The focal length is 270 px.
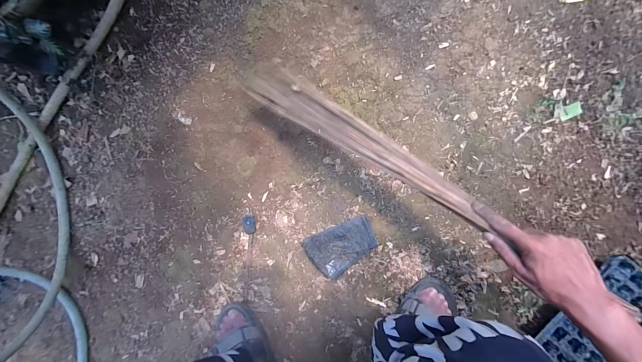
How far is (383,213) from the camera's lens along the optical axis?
1.951 ft

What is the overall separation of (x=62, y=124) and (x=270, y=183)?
0.524 metres

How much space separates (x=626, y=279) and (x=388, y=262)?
1.461 ft

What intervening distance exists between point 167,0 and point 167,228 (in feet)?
1.685

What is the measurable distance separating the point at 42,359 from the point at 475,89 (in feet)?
4.084

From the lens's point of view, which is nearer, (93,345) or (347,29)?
(347,29)

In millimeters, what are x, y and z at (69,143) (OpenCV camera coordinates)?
(-605, -90, 651)

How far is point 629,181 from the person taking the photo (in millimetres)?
548

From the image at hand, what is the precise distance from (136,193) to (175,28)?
0.391 meters

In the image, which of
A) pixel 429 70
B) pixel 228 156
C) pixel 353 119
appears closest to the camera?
pixel 353 119

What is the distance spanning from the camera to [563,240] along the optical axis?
37.9cm

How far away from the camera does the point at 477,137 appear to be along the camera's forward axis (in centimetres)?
56.1

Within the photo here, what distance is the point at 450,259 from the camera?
0.590m

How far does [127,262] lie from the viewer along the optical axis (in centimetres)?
66.4

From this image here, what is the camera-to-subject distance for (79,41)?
62.6 cm

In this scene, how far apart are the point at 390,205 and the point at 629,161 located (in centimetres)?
47.8

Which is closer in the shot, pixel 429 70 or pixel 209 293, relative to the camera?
pixel 429 70

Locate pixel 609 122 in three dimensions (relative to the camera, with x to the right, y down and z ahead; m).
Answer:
(0.575, -0.117, 0.541)

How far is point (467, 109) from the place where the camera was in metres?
0.557

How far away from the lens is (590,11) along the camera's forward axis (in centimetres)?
52.3

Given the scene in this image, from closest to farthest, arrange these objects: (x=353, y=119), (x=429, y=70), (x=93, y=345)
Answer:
(x=353, y=119) < (x=429, y=70) < (x=93, y=345)

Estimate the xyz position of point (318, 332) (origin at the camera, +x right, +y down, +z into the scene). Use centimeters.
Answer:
(-0.5, 34.7, 62.1)

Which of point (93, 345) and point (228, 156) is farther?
point (93, 345)
